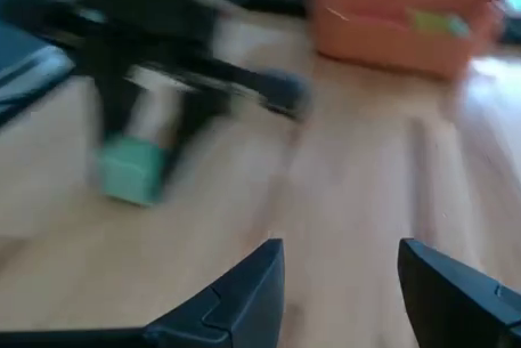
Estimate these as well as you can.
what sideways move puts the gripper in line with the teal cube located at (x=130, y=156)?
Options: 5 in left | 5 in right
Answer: 5 in left
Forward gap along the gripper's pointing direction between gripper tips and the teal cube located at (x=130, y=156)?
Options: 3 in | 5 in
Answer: 5 in
